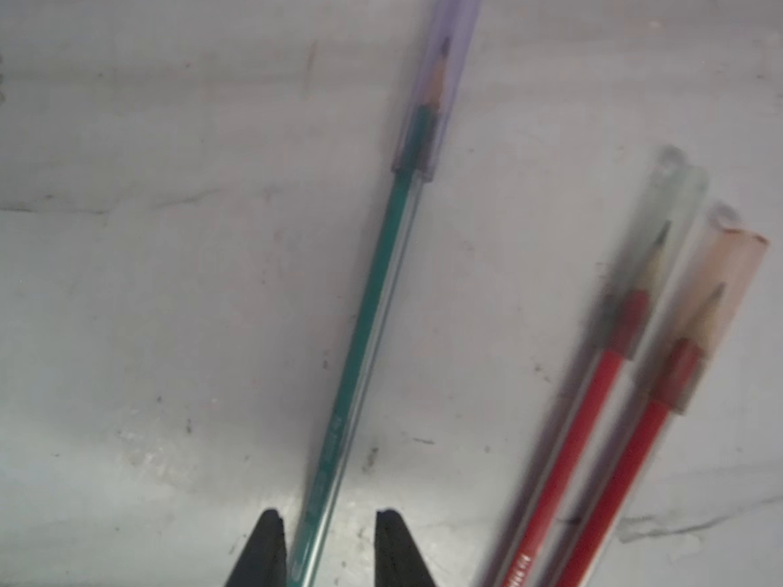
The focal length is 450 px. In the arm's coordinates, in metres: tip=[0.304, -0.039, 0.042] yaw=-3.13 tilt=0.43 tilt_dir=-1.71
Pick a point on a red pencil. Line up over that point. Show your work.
Red pencil: pixel (734, 256)
Where the gripper would land: (330, 477)
Offset right in the picture: about 0.110 m
Offset up in the picture: about 0.056 m
Picture right, in the arm's axes = (cos(yaw), sin(yaw)) = (cos(-3.13), sin(-3.13)) = (-1.000, -0.012)
Picture up, in the arm's axes = (-sin(yaw), cos(yaw)) = (0.012, -1.000)
Move = offset right * picture right + offset up * picture up = 0.110 * (-1.000, -0.012) + 0.056 * (0.012, -1.000) = (-0.109, -0.057) m
Goal = tip + move = (0.304, -0.039) + (-0.109, -0.057) = (0.195, -0.096) m
Length of the move = sqrt((-0.109)^2 + (-0.057)^2) = 0.123 m
Lined up already (within 0.02 m)? 0.123 >= 0.02, so no
